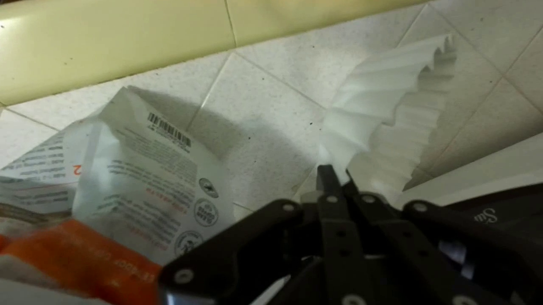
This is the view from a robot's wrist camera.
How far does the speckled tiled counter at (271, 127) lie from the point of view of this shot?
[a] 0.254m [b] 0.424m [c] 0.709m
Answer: a
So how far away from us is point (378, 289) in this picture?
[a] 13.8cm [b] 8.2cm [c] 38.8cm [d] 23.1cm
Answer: b
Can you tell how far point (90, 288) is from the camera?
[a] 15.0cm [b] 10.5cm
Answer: b
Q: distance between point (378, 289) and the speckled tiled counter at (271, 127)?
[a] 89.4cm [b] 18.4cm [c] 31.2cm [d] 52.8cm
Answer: b
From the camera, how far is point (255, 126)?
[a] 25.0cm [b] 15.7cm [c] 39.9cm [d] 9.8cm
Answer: a
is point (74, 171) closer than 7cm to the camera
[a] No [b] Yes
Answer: a
